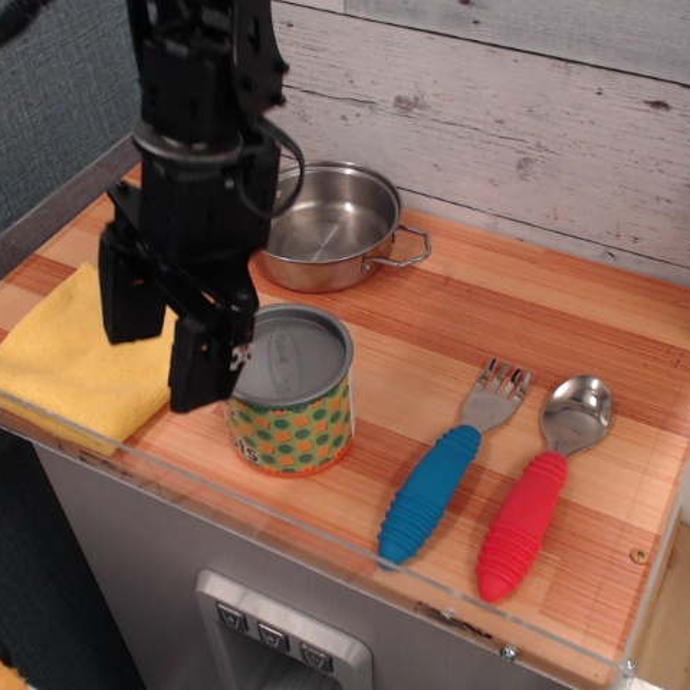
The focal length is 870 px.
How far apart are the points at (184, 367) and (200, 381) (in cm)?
1.9
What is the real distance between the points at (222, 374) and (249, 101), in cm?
11.2
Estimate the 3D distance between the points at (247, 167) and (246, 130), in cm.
1.8
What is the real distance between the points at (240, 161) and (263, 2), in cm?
5.9
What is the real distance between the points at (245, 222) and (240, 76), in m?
0.064
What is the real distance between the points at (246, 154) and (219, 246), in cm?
3.9
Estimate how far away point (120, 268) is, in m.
0.370
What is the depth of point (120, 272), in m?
0.371
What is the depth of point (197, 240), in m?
0.335
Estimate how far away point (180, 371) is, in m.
0.340
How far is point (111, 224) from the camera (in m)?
0.381
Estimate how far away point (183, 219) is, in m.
0.325
